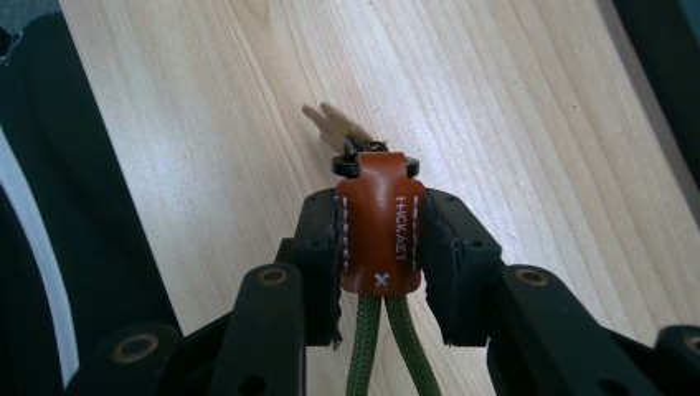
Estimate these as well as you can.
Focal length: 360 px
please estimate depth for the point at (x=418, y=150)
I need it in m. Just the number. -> 0.181
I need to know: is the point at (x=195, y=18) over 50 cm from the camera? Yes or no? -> No
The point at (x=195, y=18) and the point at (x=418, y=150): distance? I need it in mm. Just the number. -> 135
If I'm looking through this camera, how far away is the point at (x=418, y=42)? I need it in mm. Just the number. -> 182
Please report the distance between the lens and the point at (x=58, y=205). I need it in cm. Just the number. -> 25.3
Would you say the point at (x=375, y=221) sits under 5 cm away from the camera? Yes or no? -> No
